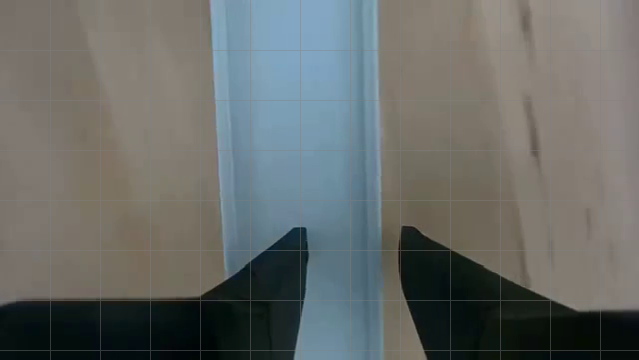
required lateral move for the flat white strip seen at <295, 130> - left
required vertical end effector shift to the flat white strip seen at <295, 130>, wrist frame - up: 33 mm
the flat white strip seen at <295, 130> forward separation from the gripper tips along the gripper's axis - 16 mm
